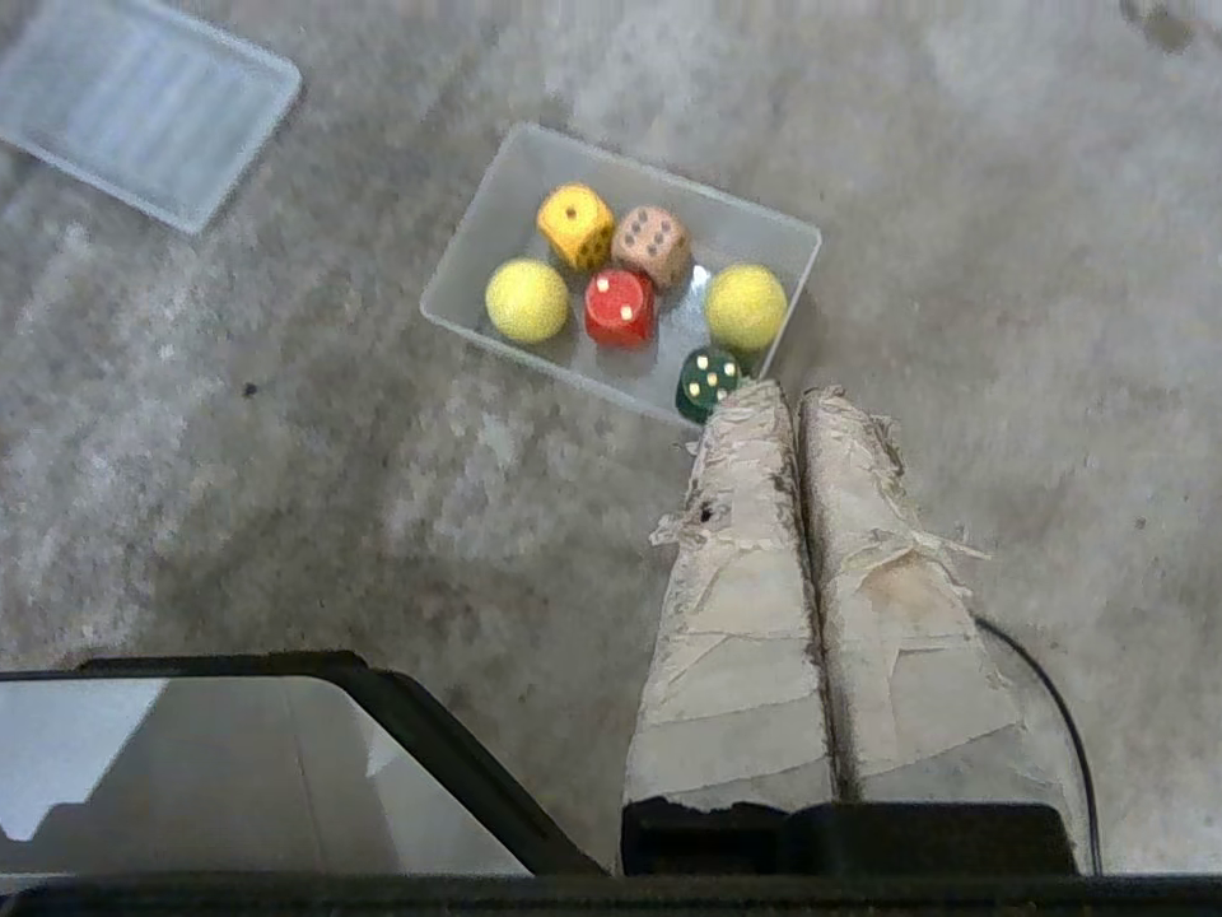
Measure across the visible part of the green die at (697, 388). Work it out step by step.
True span ≈ 5.8 cm
Edge pixels: (678, 409), (731, 354)
Span in the image = √((731 − 678)² + (409 − 354)²) = 76 px
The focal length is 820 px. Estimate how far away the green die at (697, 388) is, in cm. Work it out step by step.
Depth = focal length × true span ÷ span in the image = 820 × 5.8 ÷ 76 = 62.6 cm
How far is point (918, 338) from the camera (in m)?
0.668
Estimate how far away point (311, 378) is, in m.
0.692
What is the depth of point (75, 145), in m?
0.751
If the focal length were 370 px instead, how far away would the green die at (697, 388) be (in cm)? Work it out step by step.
Depth = focal length × true span ÷ span in the image = 370 × 5.8 ÷ 76 = 28.2 cm
